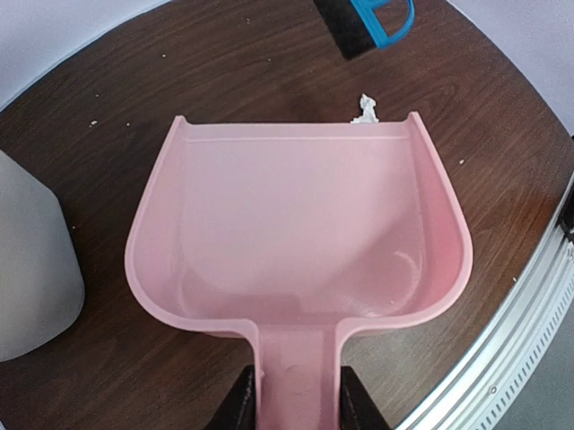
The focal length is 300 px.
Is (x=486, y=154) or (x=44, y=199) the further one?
(x=486, y=154)

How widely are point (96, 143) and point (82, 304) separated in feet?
0.65

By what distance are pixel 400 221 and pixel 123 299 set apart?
0.931ft

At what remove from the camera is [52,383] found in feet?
0.79

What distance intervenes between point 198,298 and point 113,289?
219 millimetres

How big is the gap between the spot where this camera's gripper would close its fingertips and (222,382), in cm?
22.2

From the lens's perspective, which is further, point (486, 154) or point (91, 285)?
point (486, 154)

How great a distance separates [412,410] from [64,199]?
485 millimetres

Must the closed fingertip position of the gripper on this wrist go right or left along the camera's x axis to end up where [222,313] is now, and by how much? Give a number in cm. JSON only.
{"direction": "left", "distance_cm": 3.2}

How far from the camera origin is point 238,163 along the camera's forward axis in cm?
15.6

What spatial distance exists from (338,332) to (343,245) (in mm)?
58

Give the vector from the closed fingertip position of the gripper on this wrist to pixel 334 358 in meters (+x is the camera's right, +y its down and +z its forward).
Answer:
(0.011, -0.014, -0.012)

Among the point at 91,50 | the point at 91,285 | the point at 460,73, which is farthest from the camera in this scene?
the point at 460,73

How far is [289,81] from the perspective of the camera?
1.222 ft

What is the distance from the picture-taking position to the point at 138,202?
0.31m

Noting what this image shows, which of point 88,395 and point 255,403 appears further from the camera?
point 88,395

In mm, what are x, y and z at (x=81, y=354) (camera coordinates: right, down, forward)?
(-237, 144, 256)

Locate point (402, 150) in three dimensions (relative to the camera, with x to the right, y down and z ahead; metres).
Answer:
(0.060, -0.041, 0.157)

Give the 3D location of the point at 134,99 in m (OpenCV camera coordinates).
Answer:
(-0.211, -0.165, 0.340)

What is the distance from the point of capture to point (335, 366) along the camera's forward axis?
0.261 ft

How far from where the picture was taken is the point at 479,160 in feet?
1.26

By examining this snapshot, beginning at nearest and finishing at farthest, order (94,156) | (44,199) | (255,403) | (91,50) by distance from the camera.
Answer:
(255,403)
(44,199)
(94,156)
(91,50)

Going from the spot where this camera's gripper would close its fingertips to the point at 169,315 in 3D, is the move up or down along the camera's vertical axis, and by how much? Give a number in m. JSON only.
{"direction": "up", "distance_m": 0.023}

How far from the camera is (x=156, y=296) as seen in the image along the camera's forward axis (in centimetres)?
10.8

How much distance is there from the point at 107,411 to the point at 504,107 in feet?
2.43

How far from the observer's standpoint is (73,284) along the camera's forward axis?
24.9 centimetres

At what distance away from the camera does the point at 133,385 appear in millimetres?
258
